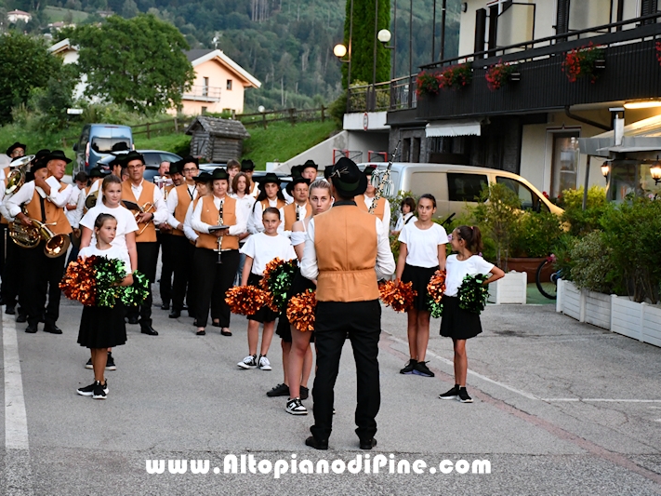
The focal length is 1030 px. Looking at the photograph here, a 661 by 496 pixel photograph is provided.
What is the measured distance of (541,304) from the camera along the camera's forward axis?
1567cm

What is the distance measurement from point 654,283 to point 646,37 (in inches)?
357

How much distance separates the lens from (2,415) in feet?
26.1

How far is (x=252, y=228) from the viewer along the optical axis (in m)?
12.3

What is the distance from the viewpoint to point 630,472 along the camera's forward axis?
7.07 meters

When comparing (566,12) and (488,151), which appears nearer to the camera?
(566,12)

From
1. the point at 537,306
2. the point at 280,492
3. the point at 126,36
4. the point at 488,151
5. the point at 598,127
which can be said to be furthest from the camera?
the point at 126,36

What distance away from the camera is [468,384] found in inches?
392

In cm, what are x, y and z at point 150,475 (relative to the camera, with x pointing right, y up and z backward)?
(-115, -146, -658)

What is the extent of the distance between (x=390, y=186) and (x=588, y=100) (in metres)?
6.02

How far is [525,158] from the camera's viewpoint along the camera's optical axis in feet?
91.9

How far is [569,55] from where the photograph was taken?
21688 mm

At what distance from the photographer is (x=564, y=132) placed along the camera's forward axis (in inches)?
1031

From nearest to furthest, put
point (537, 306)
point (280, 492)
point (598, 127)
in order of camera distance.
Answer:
point (280, 492) → point (537, 306) → point (598, 127)

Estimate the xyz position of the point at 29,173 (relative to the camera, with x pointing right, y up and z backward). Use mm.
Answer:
(-3610, 891, -12301)

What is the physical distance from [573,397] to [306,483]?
385 centimetres

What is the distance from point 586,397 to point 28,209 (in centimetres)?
661

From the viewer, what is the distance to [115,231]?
9.41m

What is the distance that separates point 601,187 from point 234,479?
60.3ft

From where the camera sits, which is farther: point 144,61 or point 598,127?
point 144,61

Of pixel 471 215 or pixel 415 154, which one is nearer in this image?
pixel 471 215

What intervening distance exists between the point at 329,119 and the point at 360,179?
42971 millimetres

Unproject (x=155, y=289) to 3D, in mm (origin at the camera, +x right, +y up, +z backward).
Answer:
(-2723, -652, -16015)
